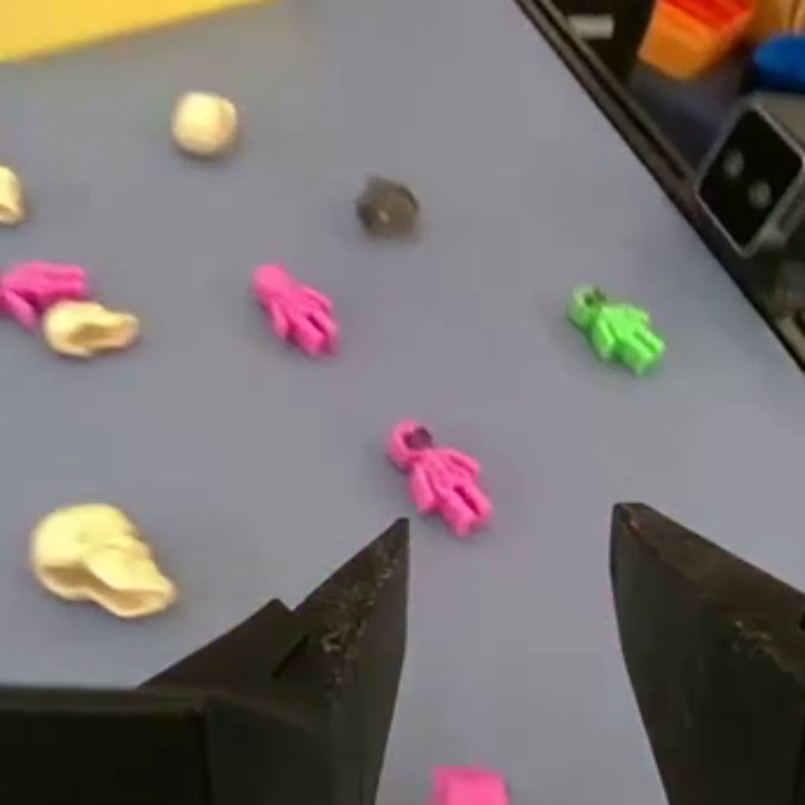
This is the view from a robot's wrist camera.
Input: Teleop here, how wide is the cream skull at (x=92, y=553) so I can set the jaws? Use mm. Number only.
Output: 22
Input: How long is the green skeleton at (x=628, y=342)? Use mm. Number only.
Output: 34
Input: Using depth, how far is the cream skull at (x=92, y=553) from the green skeleton at (x=628, y=342)? Use mm. Number only.
Output: 169
Input: What's the z-distance of the cream skull at (x=92, y=553) from the camera? Use mm. Number only.
Output: 171
